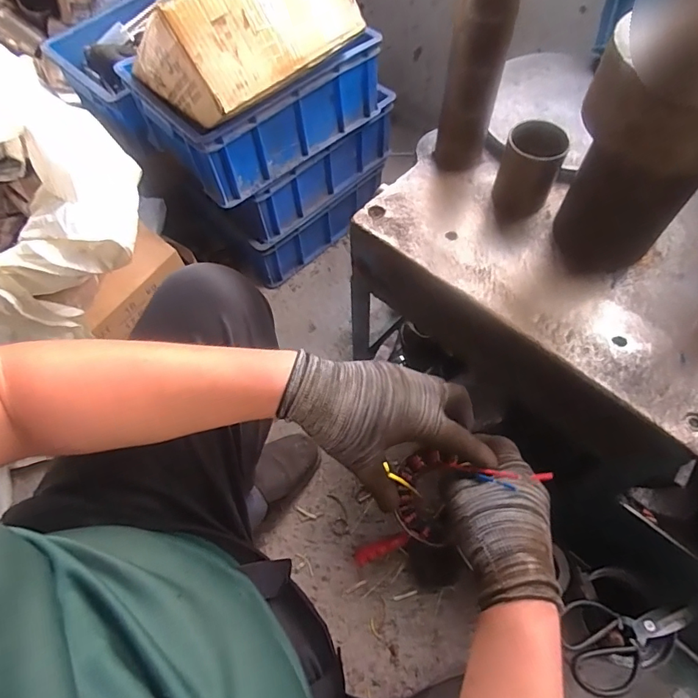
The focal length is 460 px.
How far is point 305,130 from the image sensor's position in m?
0.827

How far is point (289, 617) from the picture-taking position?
1.368 feet

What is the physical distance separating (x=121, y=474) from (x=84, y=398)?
0.396ft

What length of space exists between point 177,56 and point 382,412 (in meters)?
0.582

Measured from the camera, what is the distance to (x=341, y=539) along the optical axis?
2.684 feet

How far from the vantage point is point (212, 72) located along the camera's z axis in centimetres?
62.1

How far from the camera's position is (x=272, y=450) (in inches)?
33.41

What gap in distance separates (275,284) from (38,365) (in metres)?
0.738

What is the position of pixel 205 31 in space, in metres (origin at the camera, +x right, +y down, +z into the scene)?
(-0.191, -0.424, 0.611)

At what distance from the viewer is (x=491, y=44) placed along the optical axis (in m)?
0.485

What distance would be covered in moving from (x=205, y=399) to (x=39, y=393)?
4.99 inches

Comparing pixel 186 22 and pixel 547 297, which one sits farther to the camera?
pixel 186 22

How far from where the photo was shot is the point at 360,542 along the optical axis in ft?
2.667

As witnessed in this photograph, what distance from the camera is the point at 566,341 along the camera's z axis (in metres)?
0.496

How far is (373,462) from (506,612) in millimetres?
141

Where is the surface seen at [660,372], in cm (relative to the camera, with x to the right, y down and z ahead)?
(32.3, 2.4, 47.5)

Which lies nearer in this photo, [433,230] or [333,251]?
[433,230]

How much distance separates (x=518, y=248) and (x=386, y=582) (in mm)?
584

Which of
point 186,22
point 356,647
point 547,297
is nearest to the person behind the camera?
point 547,297

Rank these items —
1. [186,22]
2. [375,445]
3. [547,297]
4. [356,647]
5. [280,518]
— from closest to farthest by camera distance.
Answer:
1. [375,445]
2. [547,297]
3. [186,22]
4. [356,647]
5. [280,518]

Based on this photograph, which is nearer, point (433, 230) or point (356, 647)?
point (433, 230)

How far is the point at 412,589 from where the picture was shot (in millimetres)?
772

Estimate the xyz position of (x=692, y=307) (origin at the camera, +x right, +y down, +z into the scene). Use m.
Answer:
(0.386, -0.047, 0.515)
